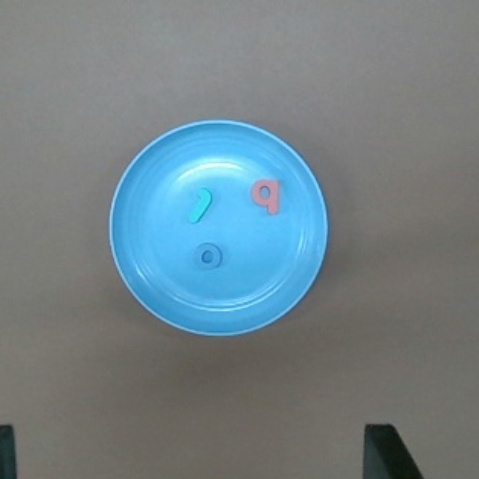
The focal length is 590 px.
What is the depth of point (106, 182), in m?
0.554
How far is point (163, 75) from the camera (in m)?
0.543
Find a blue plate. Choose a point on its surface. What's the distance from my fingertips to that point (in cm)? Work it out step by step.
Where the fingertips would meet: at (191, 437), depth ~ 16.4 cm
Blue plate: at (218, 226), depth ~ 55.1 cm
Ahead = object depth - fingertip depth = 55.1 - 16.4 = 38.7 cm
Right of the fingertips ~ 0.1 cm
Down from the fingertips ~ -5.1 cm
Total distance = sqrt(ahead**2 + right**2 + down**2) = sqrt(38.7**2 + 0.1**2 + (-5.1)**2) = 39.0 cm
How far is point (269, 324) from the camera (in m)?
0.546
